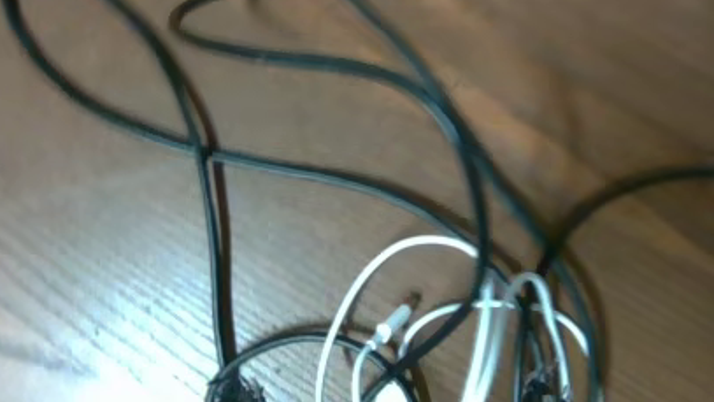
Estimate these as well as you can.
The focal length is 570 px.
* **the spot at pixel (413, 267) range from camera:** 249mm
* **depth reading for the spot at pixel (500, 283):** 245mm
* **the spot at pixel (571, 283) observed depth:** 242mm
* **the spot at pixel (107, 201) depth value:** 264mm
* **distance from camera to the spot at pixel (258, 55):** 259mm
